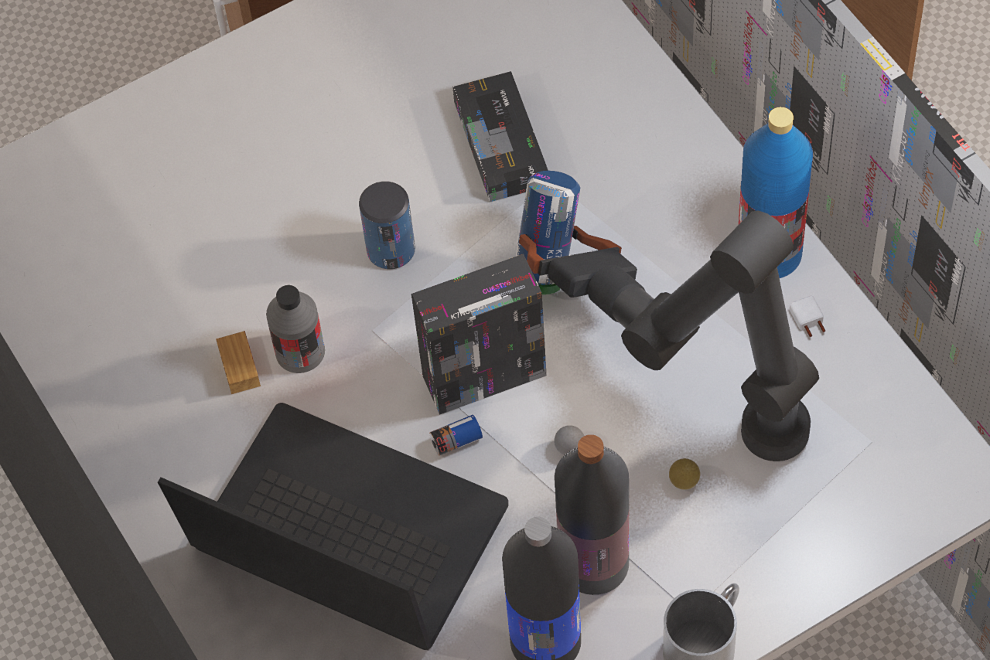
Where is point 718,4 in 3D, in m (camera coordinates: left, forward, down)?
(-0.311, 3.563, -0.453)

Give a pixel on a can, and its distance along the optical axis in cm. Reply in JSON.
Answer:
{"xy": [387, 225], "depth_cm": 335.6}

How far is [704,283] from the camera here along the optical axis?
9.984 feet

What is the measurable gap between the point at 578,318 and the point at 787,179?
0.359m

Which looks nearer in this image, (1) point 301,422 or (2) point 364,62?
(1) point 301,422

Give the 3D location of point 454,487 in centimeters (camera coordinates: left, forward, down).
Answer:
(5.2, 326.7, 20.0)

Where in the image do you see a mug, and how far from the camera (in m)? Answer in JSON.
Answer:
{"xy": [701, 625], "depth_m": 3.163}

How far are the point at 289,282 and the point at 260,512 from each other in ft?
1.158

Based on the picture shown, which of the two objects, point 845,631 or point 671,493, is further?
point 845,631

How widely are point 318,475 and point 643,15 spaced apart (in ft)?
3.202

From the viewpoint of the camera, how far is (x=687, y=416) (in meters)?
3.316

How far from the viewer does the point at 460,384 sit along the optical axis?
3.289 m

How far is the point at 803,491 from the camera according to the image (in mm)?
3254

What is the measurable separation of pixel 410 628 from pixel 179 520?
31.8 centimetres

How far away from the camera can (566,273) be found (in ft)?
10.656

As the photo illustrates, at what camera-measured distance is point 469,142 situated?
353.7 centimetres

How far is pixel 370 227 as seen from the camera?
337.2 cm

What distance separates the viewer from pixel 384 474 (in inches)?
129.19

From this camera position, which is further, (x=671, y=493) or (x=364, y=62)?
(x=364, y=62)
